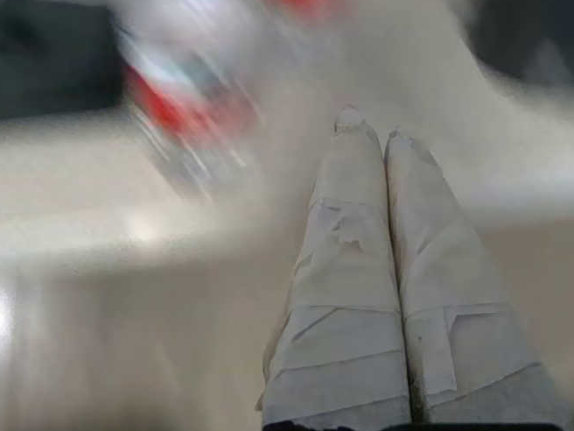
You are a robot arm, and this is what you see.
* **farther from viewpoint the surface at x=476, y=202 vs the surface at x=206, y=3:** the surface at x=476, y=202
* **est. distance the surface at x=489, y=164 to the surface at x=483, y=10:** 0.122 m
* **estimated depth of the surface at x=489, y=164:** 0.373 m
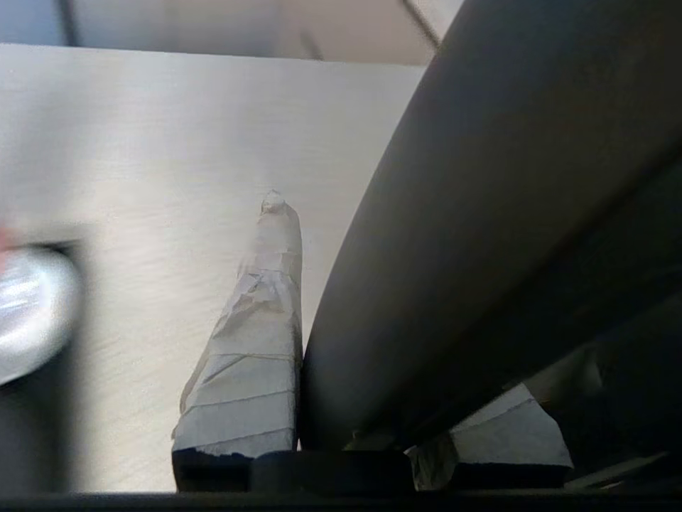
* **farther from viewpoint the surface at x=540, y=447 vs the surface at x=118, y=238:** the surface at x=118, y=238
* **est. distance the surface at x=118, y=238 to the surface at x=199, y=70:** 0.218 m
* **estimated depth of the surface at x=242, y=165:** 0.382 m
